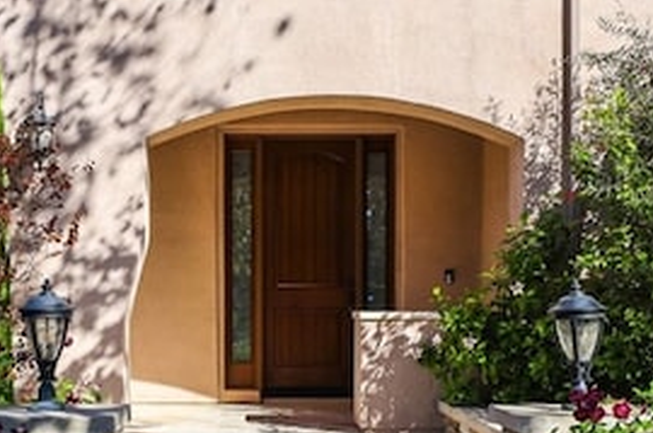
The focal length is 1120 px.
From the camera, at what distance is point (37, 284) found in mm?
9163

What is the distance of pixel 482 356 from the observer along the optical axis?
28.4 ft

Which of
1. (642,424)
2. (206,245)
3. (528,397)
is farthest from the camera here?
(206,245)

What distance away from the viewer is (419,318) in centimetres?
960

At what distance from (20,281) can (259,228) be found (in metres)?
3.07

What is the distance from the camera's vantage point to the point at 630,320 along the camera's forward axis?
7375 millimetres

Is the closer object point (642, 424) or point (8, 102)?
point (642, 424)

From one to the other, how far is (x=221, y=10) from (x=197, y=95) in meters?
0.72

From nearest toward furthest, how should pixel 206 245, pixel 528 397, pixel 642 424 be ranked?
pixel 642 424 < pixel 528 397 < pixel 206 245

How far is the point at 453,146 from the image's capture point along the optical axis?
11094 mm

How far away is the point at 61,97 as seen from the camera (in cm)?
931

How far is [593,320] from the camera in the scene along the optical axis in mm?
6321

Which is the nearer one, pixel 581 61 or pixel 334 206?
pixel 581 61

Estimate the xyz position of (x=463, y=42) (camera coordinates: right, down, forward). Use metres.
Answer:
(1.12, -1.43, 9.52)

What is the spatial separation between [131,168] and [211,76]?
1009 mm

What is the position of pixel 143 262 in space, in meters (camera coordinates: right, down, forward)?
(-1.65, 0.42, 10.06)

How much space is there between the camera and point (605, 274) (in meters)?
7.91

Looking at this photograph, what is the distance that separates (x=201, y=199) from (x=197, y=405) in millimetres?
2054

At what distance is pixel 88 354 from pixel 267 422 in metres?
1.90

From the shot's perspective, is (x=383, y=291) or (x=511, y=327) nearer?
(x=511, y=327)

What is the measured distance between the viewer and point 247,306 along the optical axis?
11.4 metres

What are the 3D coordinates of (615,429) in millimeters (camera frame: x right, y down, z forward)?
(1448, 1072, 5641)

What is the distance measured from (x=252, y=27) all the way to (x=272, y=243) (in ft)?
9.60
